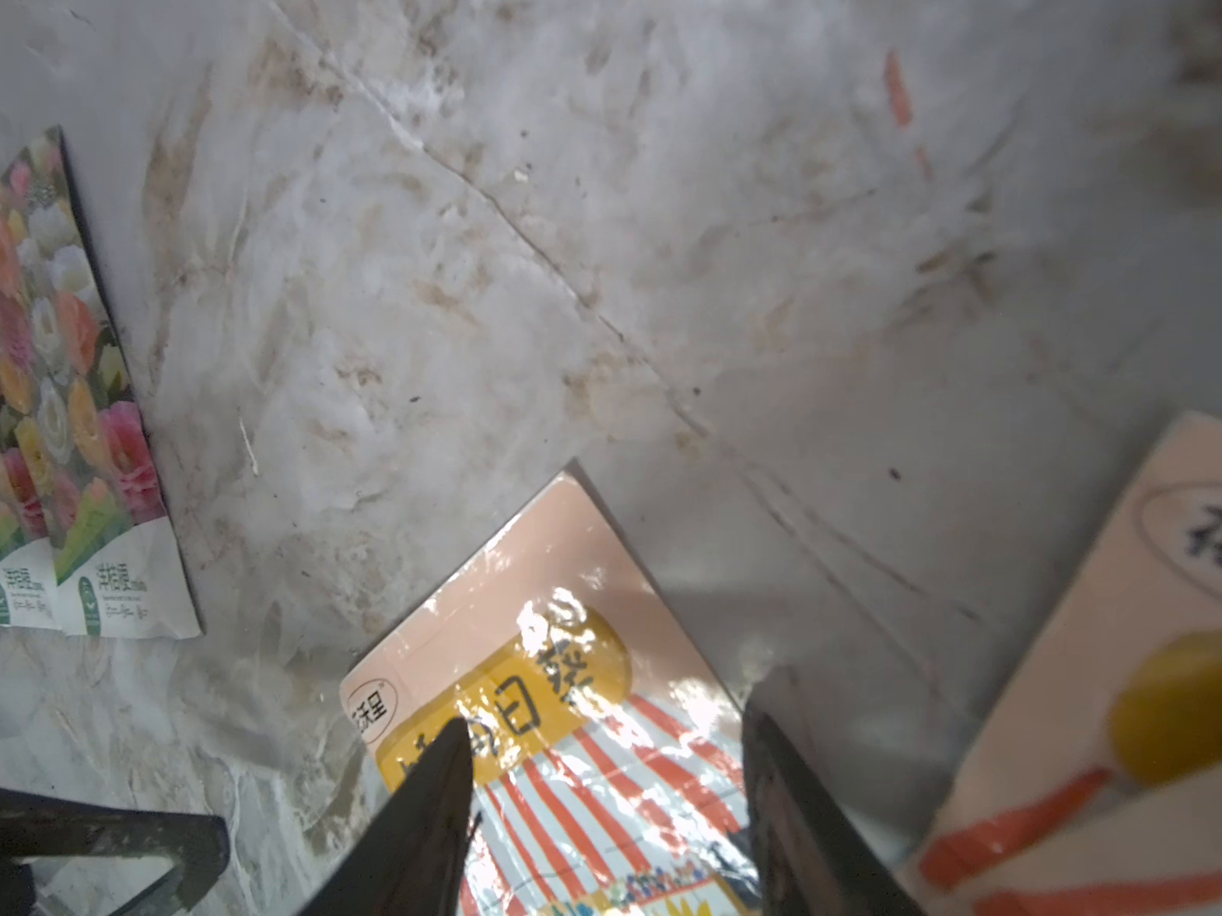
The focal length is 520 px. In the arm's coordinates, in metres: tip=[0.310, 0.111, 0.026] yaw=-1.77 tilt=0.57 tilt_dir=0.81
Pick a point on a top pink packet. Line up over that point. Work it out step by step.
Top pink packet: at (582, 711)
Spot straight below the gripper: (642, 702)
Offset right in the picture ≈ -0.014 m
Offset up in the picture ≈ -0.007 m
Picture right, in the arm's axes = (cos(yaw), sin(yaw)) = (cos(-1.77), sin(-1.77)) = (-0.198, -0.980)
Picture up, in the arm's axes = (-sin(yaw), cos(yaw)) = (0.980, -0.198)
Move = offset right × picture right + offset up × picture up = -0.014 × (-0.198, -0.980) + (-0.007) × (0.980, -0.198) = (-0.004, 0.015) m
Target = tip + move = (0.310, 0.111) + (-0.004, 0.015) = (0.306, 0.126) m
Distance to move = √((-0.004)² + 0.015²) = 0.016 m
Lined up before the move (within 0.02 m)? 0.016 < 0.02, so yes
